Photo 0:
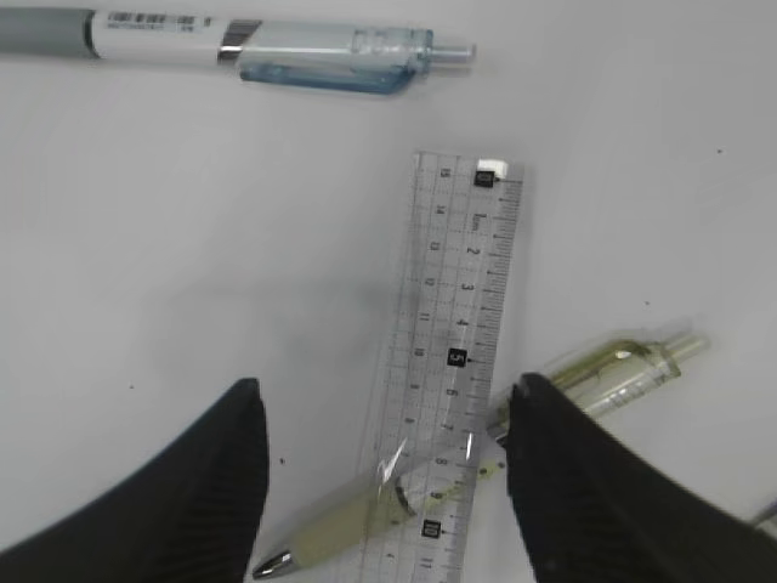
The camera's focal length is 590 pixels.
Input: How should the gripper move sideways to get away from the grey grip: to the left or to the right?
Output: Right.
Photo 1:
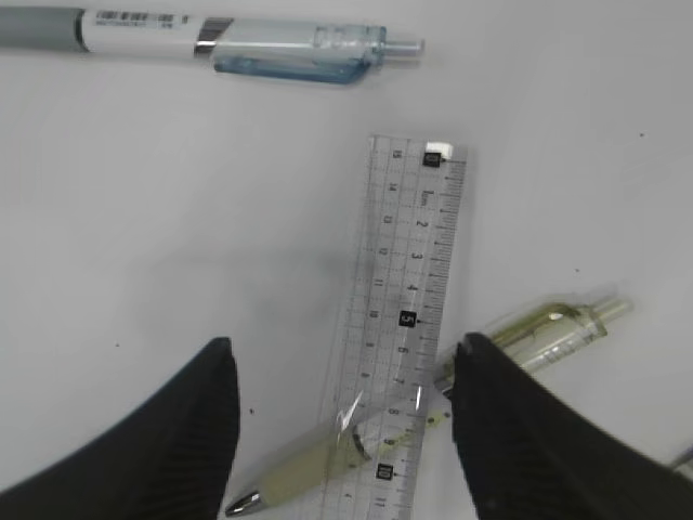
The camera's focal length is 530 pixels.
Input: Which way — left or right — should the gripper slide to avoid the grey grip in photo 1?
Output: Right.
